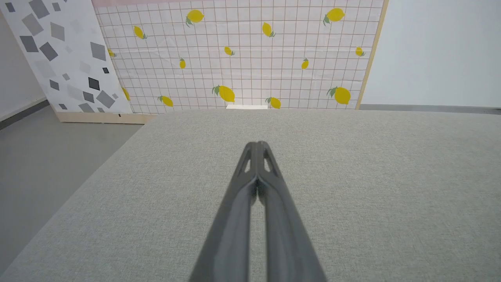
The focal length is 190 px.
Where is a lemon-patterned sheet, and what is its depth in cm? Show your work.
Pixel: (206, 54)
Edge pixels: (112, 58), (371, 52)
Span in the image = √((371 − 112)² + (58 − 52)²) = 259 px
True span ≈ 121.6 cm
Distance from the camera = focal length × true span / span in the image = 190 × 121.6 / 259 = 89.2 cm
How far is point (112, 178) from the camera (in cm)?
30.9
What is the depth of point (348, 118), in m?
0.427
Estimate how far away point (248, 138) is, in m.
0.364
